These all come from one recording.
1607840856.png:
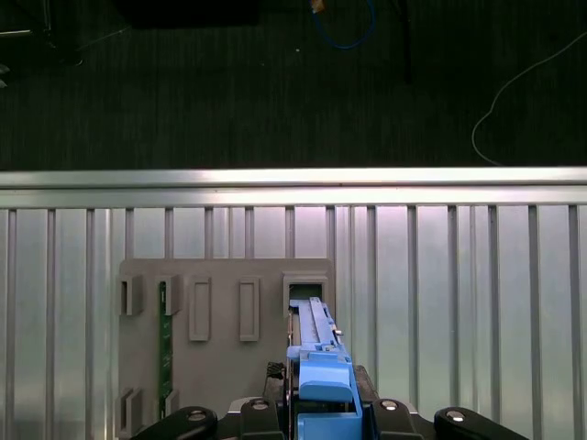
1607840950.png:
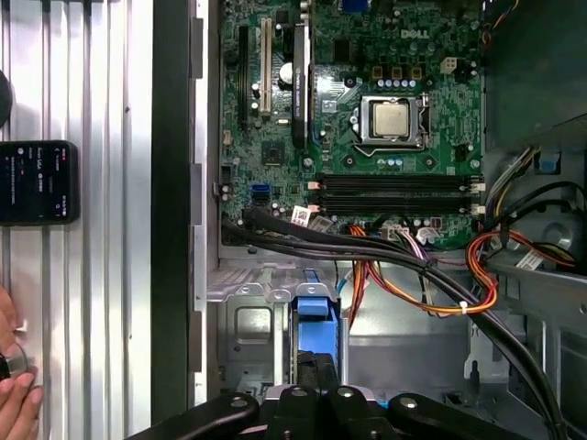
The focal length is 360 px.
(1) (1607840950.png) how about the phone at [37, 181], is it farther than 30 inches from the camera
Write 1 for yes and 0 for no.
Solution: 0
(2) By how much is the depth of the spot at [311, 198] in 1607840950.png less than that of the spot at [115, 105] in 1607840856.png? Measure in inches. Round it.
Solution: 33 inches.
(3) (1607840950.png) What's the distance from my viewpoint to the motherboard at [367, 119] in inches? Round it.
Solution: 13 inches.
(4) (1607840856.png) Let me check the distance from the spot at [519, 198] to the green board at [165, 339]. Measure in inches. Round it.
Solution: 14 inches.
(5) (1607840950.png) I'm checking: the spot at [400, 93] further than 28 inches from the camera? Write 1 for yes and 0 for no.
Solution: 0
